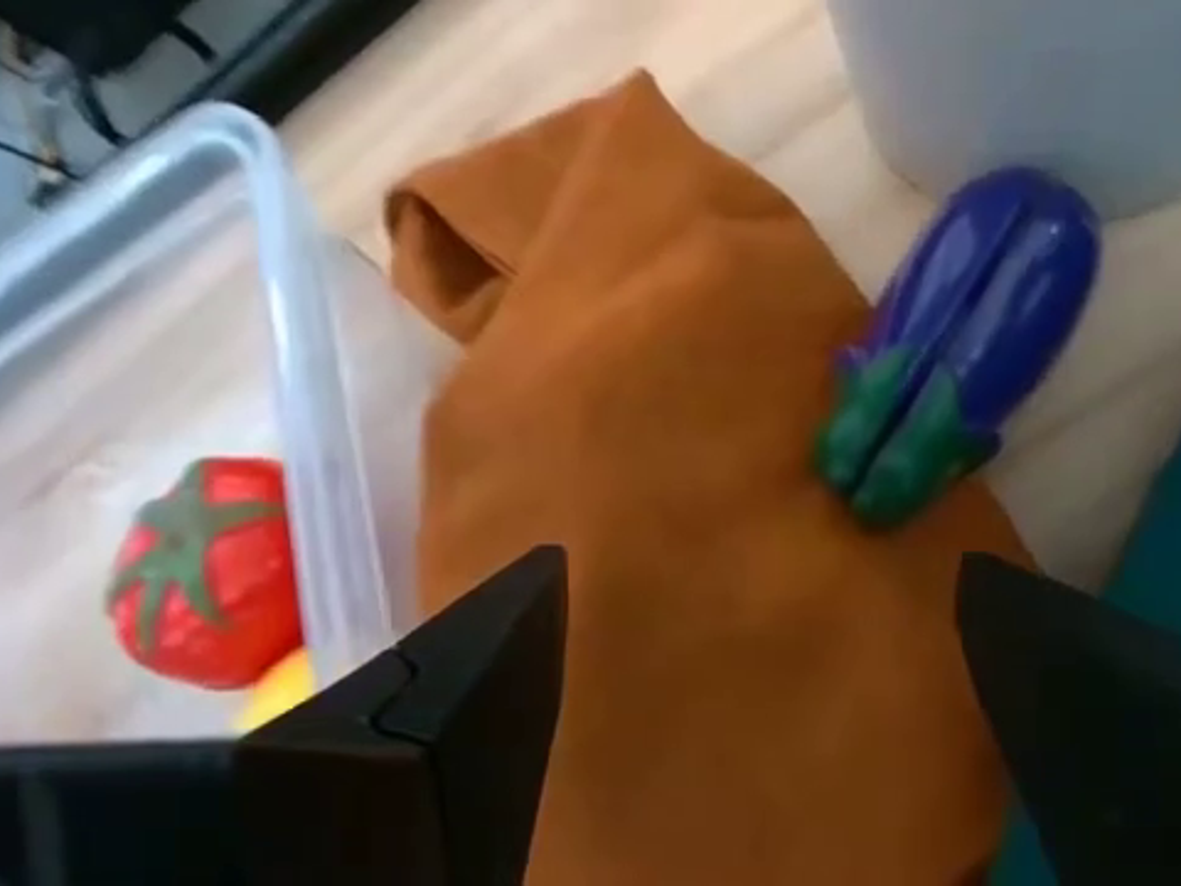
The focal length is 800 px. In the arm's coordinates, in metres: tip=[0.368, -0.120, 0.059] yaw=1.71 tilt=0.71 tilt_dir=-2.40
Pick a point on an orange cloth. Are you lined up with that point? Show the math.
Orange cloth: at (665, 493)
Going straight down, the gripper lands at: (811, 592)
Error right in the picture ~ -0.021 m
Error up in the picture ~ 0.016 m
Picture right, in the arm's axes = (cos(yaw), sin(yaw)) = (cos(1.71), sin(1.71)) = (-0.139, 0.990)
Picture up, in the arm's axes = (-sin(yaw), cos(yaw)) = (-0.990, -0.139)
Move = error right * picture right + error up * picture up = -0.021 * (-0.139, 0.990) + 0.016 * (-0.990, -0.139) = (-0.013, -0.023) m
Goal = tip + move = (0.368, -0.120) + (-0.013, -0.023) = (0.355, -0.143) m
Length of the move = sqrt((-0.013)**2 + (-0.023)**2) = 0.026 m
Lined up (within 0.02 m)? 0.026 >= 0.02, so no
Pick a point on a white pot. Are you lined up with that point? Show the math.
White pot: at (1056, 72)
Going straight down, the gripper lands at: (811, 592)
Error right in the picture ~ 0.043 m
Error up in the picture ~ 0.080 m
Picture right, in the arm's axes = (cos(yaw), sin(yaw)) = (cos(1.71), sin(1.71)) = (-0.139, 0.990)
Picture up, in the arm's axes = (-sin(yaw), cos(yaw)) = (-0.990, -0.139)
Move = error right * picture right + error up * picture up = 0.043 * (-0.139, 0.990) + 0.080 * (-0.990, -0.139) = (-0.085, 0.031) m
Goal = tip + move = (0.368, -0.120) + (-0.085, 0.031) = (0.283, -0.089) m
Length of the move = sqrt((-0.085)**2 + 0.031**2) = 0.090 m
Lined up (within 0.02 m)? 0.090 >= 0.02, so no
